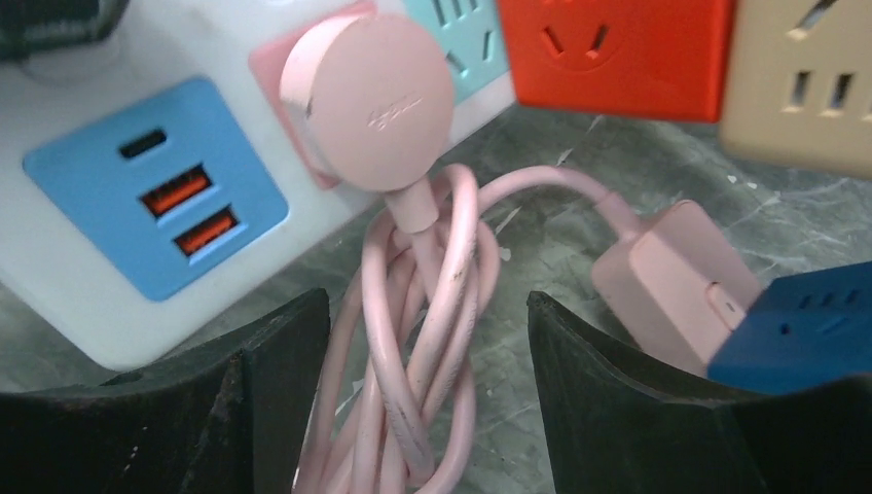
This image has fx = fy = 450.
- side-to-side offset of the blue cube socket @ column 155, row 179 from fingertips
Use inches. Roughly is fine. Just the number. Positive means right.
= -2
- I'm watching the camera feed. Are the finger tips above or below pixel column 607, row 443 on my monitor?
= above
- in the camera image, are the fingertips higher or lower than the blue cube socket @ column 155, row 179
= lower
